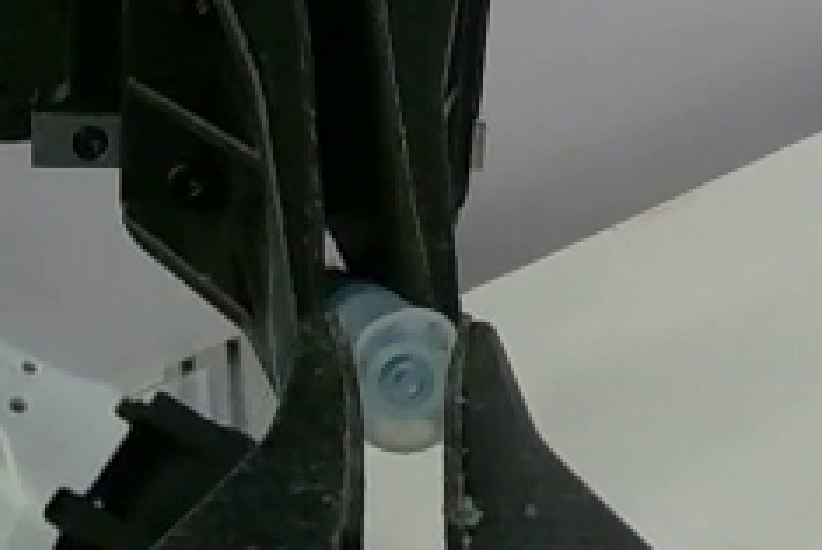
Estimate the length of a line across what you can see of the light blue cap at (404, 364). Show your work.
Physical size ≈ 1.9 cm
Edge pixels: (385, 291), (426, 447)
Size in pixels = √((426 - 385)² + (447 - 291)²) = 161 px
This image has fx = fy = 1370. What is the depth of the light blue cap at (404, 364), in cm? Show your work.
Distance = focal length × physical size / size in pixels = 1370 × 1.9 / 161 = 16.2 cm
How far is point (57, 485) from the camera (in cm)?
46.1
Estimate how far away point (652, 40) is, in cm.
79.1
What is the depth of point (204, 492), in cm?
48.2
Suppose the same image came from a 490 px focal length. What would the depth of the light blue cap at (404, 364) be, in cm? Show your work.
Distance = focal length × physical size / size in pixels = 490 × 1.9 / 161 = 5.8 cm
